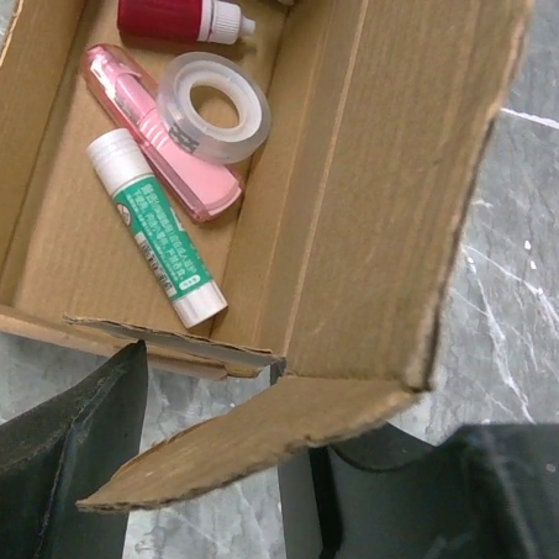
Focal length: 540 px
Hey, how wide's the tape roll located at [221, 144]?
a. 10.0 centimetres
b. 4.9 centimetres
b

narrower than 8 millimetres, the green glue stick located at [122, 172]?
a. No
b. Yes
a

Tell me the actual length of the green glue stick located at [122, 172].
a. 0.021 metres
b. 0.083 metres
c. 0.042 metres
b

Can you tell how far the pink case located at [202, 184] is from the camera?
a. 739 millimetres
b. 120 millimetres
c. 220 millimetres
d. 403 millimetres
c

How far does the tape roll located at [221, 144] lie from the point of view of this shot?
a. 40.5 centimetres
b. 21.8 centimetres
b

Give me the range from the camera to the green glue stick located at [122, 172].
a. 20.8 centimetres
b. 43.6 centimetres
a

